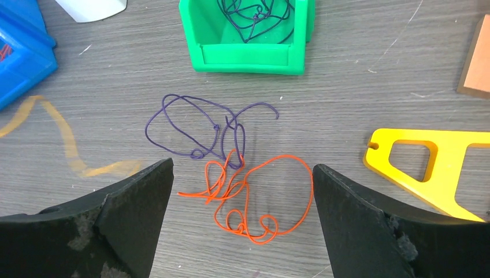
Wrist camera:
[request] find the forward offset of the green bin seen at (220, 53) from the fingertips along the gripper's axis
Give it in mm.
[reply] Looks like 149 millimeters.
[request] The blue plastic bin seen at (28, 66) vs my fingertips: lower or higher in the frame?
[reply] The blue plastic bin seen at (28, 66) is higher in the frame.
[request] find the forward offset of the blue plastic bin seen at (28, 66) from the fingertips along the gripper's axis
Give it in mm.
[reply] Looks like 205 millimeters.
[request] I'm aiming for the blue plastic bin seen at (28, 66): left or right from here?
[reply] From what I can see, left.
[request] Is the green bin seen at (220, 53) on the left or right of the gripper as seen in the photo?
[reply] I'd say left.
